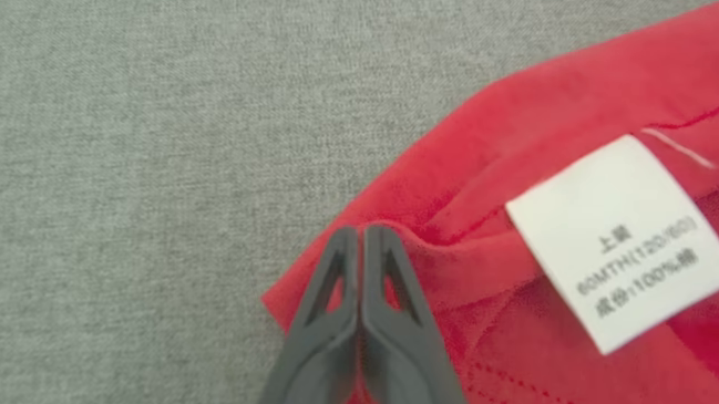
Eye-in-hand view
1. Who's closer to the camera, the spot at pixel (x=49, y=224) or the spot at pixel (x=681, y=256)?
The spot at pixel (x=681, y=256).
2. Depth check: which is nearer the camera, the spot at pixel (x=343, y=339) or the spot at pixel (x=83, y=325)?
The spot at pixel (x=343, y=339).
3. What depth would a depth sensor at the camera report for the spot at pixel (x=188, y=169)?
13.0 centimeters.
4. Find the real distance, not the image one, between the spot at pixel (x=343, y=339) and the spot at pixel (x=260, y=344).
4.2 centimeters.
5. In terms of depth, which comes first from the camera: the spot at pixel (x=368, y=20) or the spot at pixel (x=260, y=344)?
The spot at pixel (x=260, y=344).
